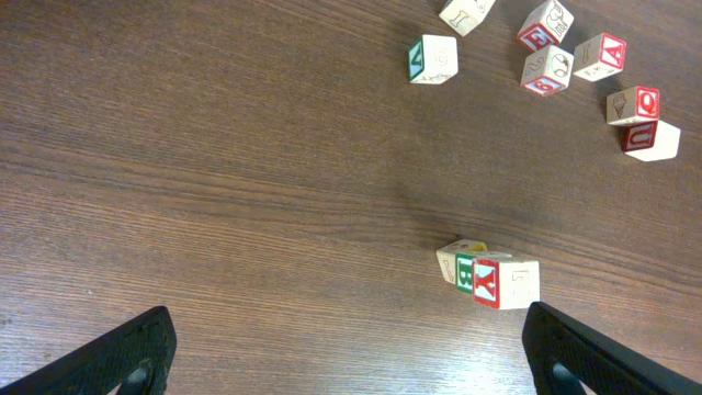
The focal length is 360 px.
Q: In this image, is the green-faced cube at (432, 54) less than 11 centimeters from the tips of the fingers?
A: No
Q: In which direction and by how much should the end effector translate sideways to align with the pale block at (652, 142) in centimetres?
A: 30.0 centimeters right
Q: Tell me the along-axis distance from the gripper's tips to the pale block at (652, 142). (in centimetres)
A: 27.2 centimeters
